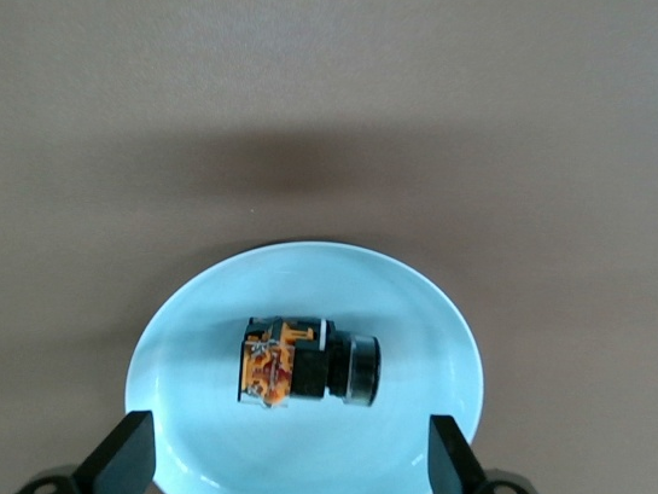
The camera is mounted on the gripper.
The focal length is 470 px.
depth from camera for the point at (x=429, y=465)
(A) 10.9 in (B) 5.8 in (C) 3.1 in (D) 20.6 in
(B)
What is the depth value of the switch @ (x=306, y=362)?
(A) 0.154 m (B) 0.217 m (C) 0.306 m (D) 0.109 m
(B)
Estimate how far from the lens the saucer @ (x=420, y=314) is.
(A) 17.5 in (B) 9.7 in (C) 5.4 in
(B)
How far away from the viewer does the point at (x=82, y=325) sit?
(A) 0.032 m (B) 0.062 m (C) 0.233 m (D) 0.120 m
(C)
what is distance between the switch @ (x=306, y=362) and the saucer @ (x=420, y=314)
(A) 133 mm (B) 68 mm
(B)
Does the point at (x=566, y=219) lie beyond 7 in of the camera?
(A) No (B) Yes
(B)
